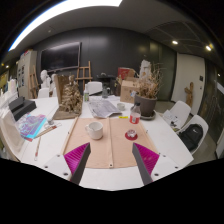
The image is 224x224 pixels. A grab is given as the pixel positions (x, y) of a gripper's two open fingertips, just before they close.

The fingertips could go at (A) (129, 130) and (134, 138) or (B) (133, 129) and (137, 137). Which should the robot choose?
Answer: A

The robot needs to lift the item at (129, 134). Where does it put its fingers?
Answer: [[125, 131], [136, 135]]

